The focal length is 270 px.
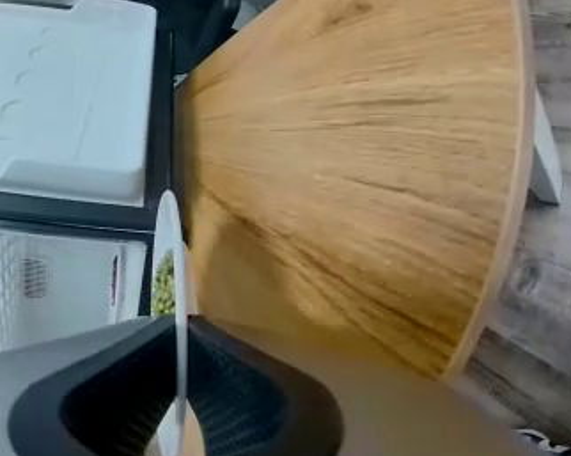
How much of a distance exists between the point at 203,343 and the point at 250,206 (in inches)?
5.01

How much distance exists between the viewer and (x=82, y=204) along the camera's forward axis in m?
0.213

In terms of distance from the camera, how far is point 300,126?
0.168 m

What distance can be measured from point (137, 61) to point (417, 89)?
347 mm

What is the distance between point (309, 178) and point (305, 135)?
0.027 meters

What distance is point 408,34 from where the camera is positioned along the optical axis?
0.353 ft

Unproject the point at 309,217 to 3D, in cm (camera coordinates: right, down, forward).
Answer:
(1.4, -0.6, 16.2)

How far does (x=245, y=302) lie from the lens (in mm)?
205

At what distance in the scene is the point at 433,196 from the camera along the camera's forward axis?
0.352ft

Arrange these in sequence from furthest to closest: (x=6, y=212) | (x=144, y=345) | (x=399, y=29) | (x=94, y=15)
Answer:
(x=94, y=15) > (x=6, y=212) > (x=399, y=29) > (x=144, y=345)

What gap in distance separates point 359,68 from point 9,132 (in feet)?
1.147

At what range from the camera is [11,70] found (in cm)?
19.0

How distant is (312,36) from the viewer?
0.155 metres

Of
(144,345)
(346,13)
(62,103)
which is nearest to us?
(144,345)

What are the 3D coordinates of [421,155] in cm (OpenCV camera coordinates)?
(5.7, -2.8, 11.1)

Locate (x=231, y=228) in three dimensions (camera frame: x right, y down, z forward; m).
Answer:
(-0.045, 0.000, 0.229)

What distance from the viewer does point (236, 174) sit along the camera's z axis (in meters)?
0.227

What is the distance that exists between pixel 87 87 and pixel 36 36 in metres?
0.153

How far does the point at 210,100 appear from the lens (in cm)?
28.7

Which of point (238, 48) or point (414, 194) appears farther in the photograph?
point (238, 48)

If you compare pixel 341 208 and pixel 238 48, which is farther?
pixel 238 48

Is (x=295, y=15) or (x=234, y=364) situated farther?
(x=295, y=15)

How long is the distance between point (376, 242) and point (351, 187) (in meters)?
0.030
